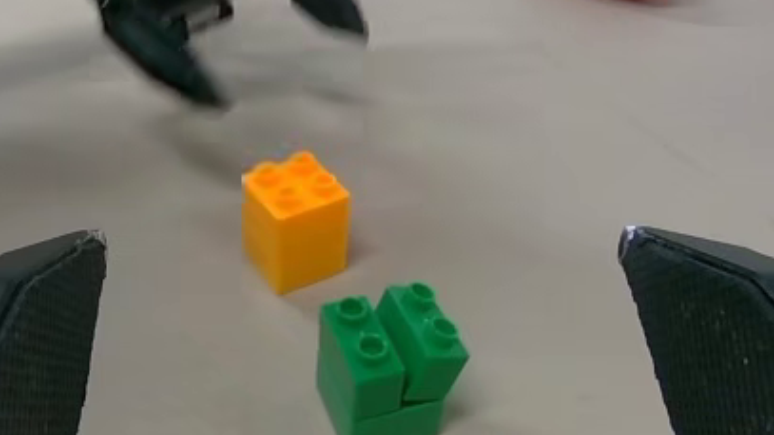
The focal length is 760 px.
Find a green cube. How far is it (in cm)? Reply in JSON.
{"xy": [392, 365], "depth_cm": 20.6}
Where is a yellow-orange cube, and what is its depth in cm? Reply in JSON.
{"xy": [297, 219], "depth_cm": 26.6}
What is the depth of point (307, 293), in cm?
28.3
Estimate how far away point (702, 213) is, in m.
0.327
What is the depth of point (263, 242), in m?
0.281
